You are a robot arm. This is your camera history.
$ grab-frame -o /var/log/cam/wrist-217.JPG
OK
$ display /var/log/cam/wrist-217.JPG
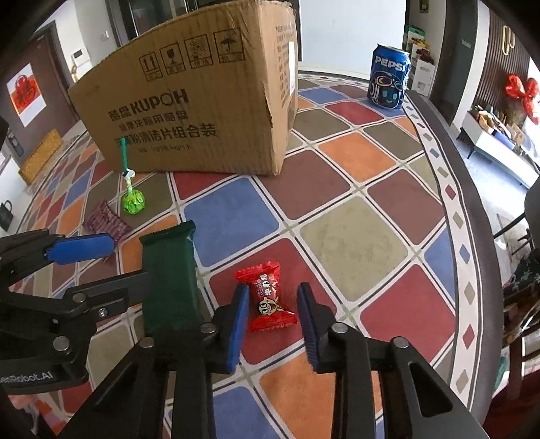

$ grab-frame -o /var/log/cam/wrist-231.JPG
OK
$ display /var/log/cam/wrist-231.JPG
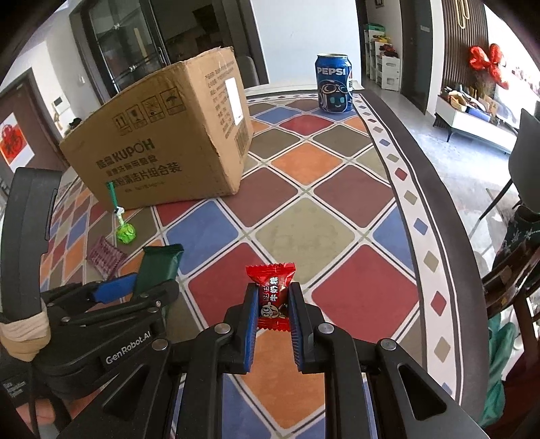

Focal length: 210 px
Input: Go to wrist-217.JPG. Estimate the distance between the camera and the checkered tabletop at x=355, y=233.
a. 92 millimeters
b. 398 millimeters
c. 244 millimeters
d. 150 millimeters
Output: d.
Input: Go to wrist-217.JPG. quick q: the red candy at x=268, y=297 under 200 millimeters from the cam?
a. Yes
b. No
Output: a.
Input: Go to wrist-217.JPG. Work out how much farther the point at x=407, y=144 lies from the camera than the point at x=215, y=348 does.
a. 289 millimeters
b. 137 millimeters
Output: b.
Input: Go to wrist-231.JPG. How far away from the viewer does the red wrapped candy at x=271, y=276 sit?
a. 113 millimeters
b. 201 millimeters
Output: a.
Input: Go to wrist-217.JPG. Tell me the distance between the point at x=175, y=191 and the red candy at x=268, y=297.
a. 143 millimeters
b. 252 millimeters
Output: a.
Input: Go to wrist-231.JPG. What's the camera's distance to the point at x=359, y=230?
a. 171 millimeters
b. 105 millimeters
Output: a.
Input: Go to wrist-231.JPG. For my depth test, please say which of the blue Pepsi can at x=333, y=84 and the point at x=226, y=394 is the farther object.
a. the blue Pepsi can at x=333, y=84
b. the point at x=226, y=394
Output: a.
